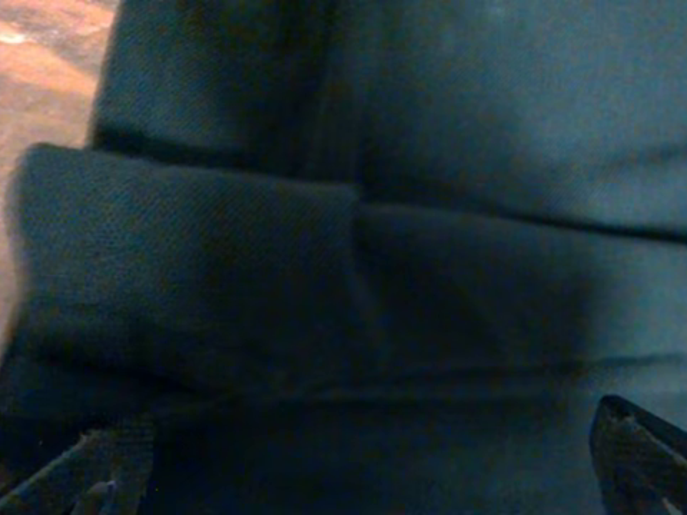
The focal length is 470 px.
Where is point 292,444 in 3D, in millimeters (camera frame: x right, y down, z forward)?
(-12, 44, 110)

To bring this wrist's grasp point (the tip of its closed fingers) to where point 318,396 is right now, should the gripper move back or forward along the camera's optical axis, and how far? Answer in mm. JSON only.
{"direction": "forward", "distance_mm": 18}

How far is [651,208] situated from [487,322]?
0.209 feet

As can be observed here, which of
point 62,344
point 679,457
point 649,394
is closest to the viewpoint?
point 679,457

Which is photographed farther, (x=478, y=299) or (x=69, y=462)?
(x=478, y=299)

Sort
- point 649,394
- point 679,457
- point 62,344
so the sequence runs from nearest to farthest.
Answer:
1. point 679,457
2. point 62,344
3. point 649,394

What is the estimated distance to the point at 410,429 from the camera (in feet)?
0.38

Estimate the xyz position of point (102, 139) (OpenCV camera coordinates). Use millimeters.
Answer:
(-55, -27, 107)

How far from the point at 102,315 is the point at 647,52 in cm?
16.6

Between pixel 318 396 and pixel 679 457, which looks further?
pixel 318 396

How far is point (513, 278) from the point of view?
11.9 centimetres

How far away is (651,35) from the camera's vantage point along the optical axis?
5.39 inches

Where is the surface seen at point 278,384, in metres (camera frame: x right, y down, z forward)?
(-0.015, 0.030, 0.111)

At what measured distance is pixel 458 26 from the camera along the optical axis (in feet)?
0.41

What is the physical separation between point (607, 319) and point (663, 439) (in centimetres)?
5.9

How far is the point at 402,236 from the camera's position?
0.11m

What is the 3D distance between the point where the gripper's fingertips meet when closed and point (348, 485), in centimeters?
2.6

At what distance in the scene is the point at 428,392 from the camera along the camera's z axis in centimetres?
11.7

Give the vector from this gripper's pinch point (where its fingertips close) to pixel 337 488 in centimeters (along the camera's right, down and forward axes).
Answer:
(-0.5, 2.1, 1.5)

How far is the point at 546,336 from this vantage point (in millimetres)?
121

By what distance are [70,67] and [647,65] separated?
6.20 inches

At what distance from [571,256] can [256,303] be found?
84 mm

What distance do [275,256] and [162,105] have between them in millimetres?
45

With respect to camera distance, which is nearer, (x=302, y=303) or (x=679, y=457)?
(x=679, y=457)

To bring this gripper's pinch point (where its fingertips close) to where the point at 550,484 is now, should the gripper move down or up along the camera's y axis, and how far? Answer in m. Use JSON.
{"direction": "down", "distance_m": 0.026}

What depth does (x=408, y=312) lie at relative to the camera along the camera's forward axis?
0.12m

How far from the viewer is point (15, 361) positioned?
0.326 feet
